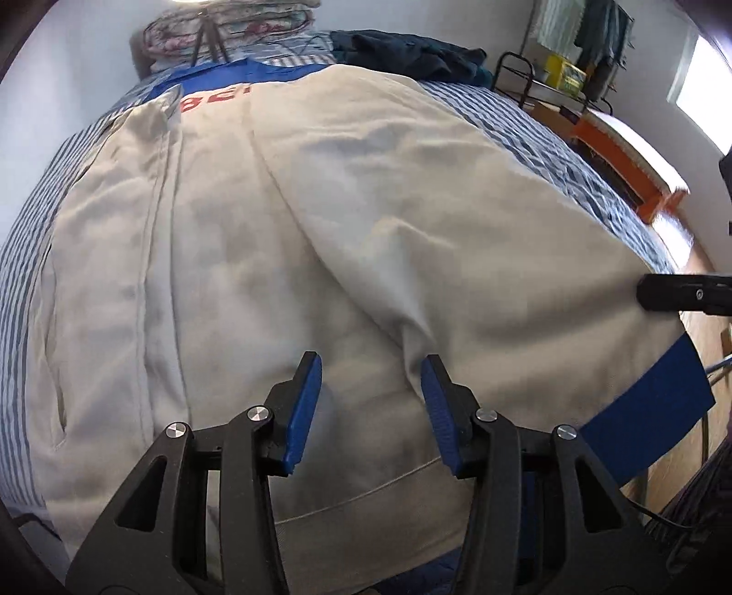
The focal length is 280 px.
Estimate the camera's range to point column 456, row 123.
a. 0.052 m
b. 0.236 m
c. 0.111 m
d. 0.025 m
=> b.
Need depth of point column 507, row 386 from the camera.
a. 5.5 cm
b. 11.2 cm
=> b.
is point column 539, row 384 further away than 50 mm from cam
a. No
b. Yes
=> b.
